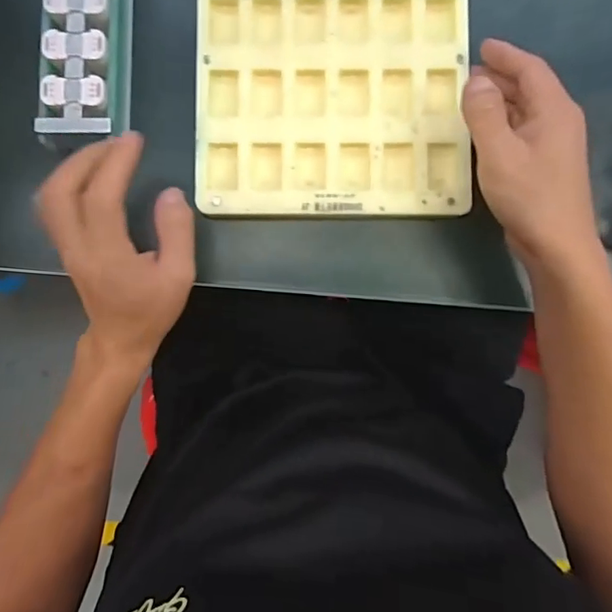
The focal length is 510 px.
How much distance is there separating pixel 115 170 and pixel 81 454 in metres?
0.190

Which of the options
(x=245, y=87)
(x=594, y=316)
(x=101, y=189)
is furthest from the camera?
(x=245, y=87)

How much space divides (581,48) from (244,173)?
0.294 m

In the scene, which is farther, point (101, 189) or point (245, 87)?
point (245, 87)

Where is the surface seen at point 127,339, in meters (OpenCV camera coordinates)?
(-0.117, 0.021, 0.326)

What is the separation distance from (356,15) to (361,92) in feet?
0.194

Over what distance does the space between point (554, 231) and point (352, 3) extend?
0.712 feet

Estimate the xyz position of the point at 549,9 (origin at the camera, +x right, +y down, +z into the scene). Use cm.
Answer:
(19.6, -24.1, 41.4)

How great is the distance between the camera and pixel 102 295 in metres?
0.307

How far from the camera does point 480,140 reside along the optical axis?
327 millimetres

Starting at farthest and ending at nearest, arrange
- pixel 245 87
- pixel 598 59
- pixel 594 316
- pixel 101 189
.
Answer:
pixel 598 59
pixel 245 87
pixel 594 316
pixel 101 189

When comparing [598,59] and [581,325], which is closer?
[581,325]

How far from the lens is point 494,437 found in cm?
44.9

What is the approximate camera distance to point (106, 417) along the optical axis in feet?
1.130

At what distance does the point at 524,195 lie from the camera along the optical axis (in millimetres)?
322

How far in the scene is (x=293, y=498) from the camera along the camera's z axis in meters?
0.324

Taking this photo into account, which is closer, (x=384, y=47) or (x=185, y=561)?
(x=185, y=561)

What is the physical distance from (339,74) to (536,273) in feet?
0.632

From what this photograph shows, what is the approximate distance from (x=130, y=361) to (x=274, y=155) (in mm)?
177

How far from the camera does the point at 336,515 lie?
308mm

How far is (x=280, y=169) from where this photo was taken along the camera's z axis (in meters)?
0.365

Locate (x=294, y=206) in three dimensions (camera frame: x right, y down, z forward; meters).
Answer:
(-0.009, -0.073, 0.365)

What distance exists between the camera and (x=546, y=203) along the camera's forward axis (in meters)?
0.318
